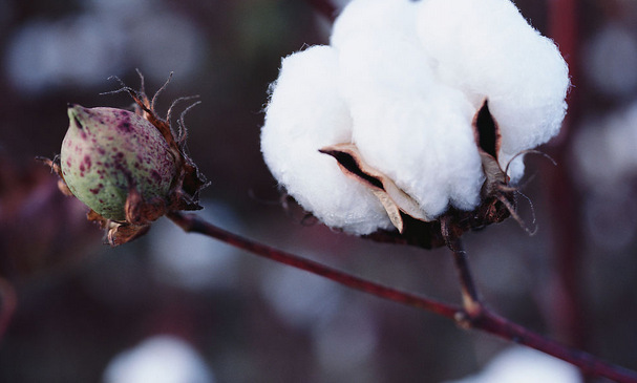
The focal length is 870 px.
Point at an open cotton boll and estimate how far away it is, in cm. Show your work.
Pixel: (310, 132)
Opposite edges: (289, 57), (345, 229)
Size in the image = √((345 - 289)² + (229 - 57)²) = 181 px
Real size ≈ 4.0 cm
Distance from the camera = focal length · real size / size in the image = 870 · 4.0 / 181 = 19.2 cm
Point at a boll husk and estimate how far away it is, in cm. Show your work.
Pixel: (127, 166)
Opposite edges: (68, 115), (200, 208)
Size in the image = √((200 - 68)² + (208 - 115)²) = 161 px
Real size ≈ 3.6 cm
Distance from the camera = focal length · real size / size in the image = 870 · 3.6 / 161 = 19.5 cm
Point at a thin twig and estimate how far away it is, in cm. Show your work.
Pixel: (311, 264)
Opposite edges: (168, 216), (453, 315)
Size in the image = √((453 - 168)² + (315 - 216)²) = 302 px
Real size ≈ 7.7 cm
Distance from the camera = focal length · real size / size in the image = 870 · 7.7 / 302 = 22.2 cm
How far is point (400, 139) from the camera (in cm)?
17.8
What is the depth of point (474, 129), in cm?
18.1
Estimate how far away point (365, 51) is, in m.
0.18
